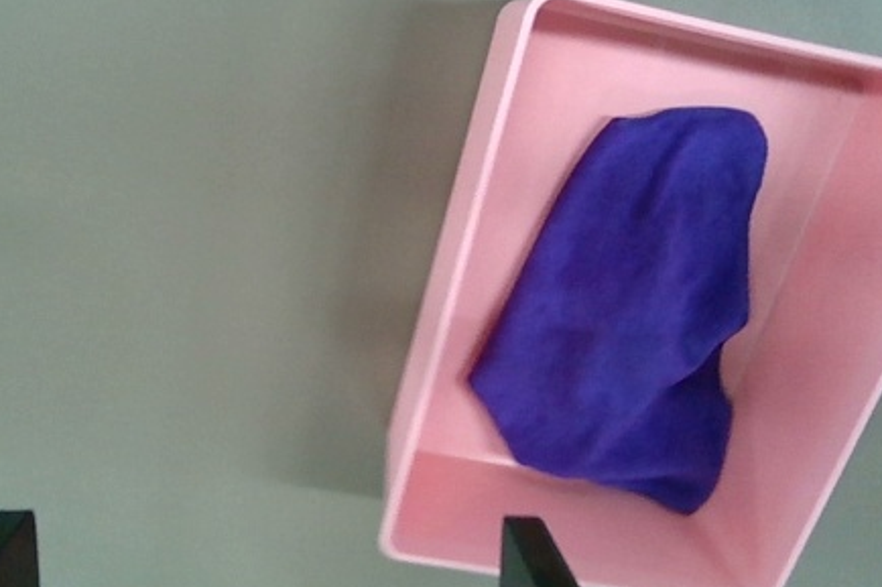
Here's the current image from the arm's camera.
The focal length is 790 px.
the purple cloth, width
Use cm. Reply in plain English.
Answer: Close to 14 cm.
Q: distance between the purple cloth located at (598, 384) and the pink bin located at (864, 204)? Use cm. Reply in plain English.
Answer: About 18 cm, straight-line.
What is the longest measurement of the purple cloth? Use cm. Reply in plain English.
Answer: Approximately 25 cm.
